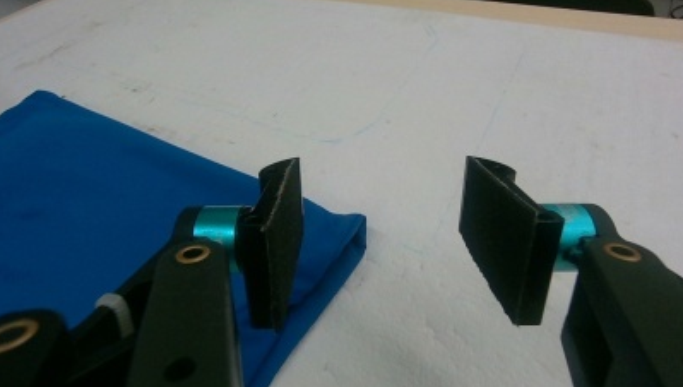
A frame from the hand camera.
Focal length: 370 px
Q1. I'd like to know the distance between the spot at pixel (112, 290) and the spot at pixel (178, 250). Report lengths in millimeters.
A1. 158 millimeters

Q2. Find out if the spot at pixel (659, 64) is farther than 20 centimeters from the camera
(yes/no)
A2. Yes

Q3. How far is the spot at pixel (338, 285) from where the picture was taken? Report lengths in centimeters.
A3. 17.8 centimeters

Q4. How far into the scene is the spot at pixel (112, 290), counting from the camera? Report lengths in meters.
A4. 0.196 meters

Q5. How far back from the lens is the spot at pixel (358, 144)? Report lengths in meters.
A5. 0.247 meters

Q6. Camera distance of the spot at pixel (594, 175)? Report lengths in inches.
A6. 7.9 inches

